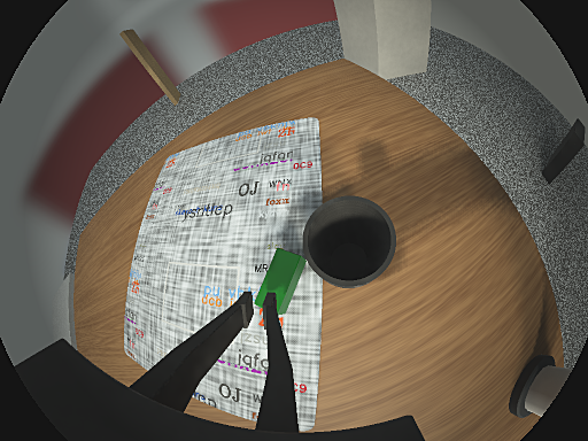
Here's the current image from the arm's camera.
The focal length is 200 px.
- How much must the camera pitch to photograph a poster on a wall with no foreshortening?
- 62°
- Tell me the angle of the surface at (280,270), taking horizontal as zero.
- 0°
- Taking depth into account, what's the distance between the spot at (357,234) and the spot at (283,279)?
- 3.2 inches
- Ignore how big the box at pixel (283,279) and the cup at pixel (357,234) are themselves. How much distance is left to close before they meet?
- 0.6 inches
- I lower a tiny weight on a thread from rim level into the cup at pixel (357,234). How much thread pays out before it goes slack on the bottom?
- 2.9 inches
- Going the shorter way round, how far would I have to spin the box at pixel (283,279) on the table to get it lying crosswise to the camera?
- 68°
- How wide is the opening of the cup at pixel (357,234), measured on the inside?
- 2.2 inches
